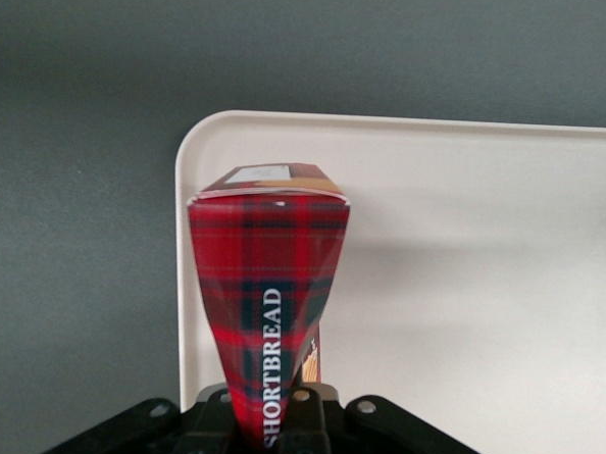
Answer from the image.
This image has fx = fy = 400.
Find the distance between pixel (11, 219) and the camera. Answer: 21.4 centimetres.
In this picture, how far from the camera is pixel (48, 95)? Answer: 21.5 centimetres.
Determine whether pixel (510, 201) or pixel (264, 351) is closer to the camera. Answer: Pixel (264, 351).
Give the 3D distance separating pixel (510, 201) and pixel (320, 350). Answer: 16.3 centimetres.
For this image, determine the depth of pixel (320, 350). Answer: 24.8 centimetres.
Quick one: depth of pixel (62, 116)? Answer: 21.7 centimetres.
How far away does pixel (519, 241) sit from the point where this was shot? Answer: 27.2 centimetres.
